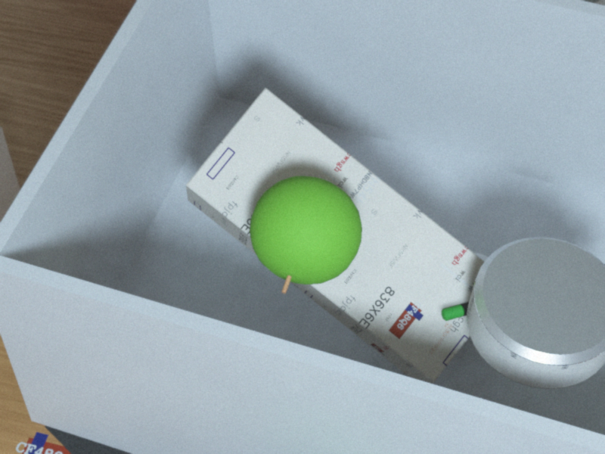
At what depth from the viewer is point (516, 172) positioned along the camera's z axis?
41.51 inches

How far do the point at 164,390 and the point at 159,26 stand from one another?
24.4cm

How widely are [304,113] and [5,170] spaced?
89.3 centimetres

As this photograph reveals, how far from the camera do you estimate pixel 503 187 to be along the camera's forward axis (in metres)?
1.049

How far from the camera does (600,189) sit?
1.037m

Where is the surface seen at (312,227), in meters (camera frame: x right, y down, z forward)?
(0.006, 0.000, 0.822)

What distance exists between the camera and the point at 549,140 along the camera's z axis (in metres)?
1.017

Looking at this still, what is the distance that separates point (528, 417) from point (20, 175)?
4.971ft

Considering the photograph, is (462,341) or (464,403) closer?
(464,403)

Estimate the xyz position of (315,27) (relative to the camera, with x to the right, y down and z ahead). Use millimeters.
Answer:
(9, -134, 1014)

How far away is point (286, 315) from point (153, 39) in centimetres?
19.9

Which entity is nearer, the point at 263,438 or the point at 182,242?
the point at 263,438

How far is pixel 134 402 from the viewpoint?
2.884 ft

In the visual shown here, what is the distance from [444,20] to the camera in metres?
0.964

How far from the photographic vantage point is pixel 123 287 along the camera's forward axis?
1009 millimetres

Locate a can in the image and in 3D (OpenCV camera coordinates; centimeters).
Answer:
(540, 312), at (13.2, 4.8, 83.5)

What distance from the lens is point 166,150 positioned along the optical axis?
1.031m

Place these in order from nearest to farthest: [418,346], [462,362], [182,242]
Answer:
1. [418,346]
2. [462,362]
3. [182,242]
